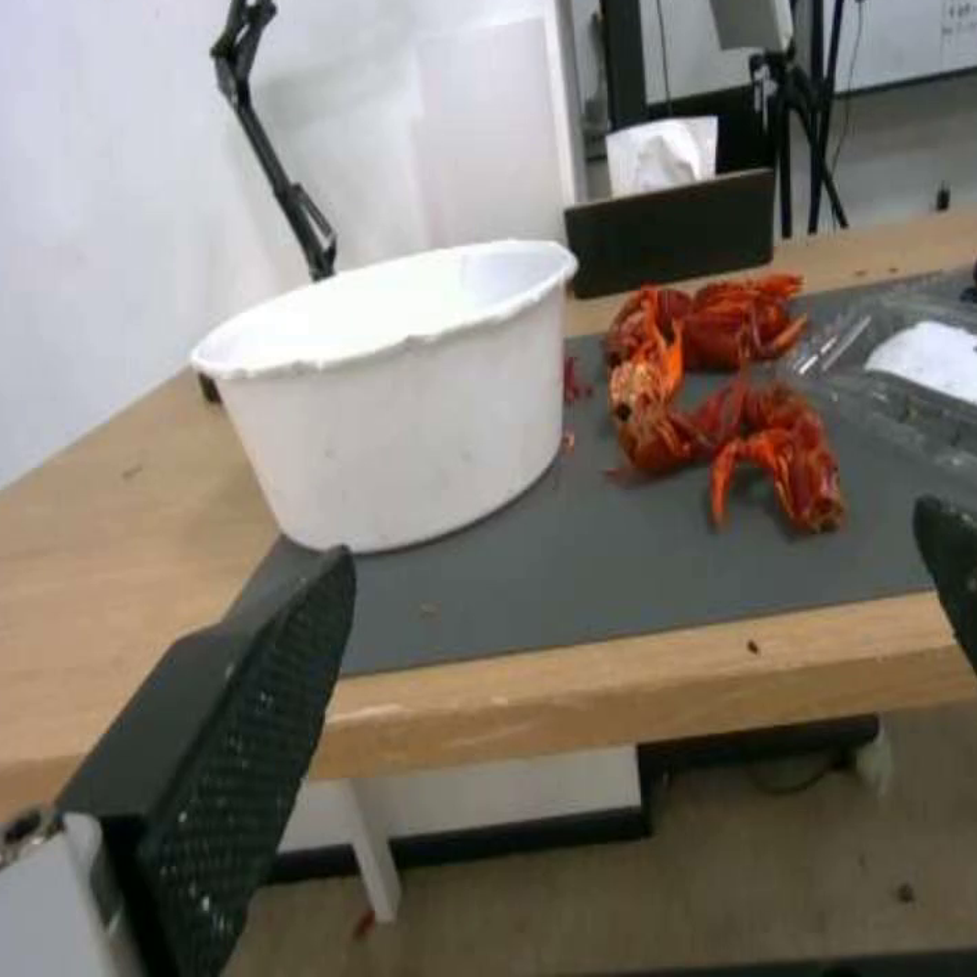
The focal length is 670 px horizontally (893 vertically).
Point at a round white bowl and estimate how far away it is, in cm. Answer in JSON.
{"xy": [395, 388], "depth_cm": 32.7}
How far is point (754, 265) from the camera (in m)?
0.752
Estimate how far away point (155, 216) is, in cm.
85.3
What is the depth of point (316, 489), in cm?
35.5
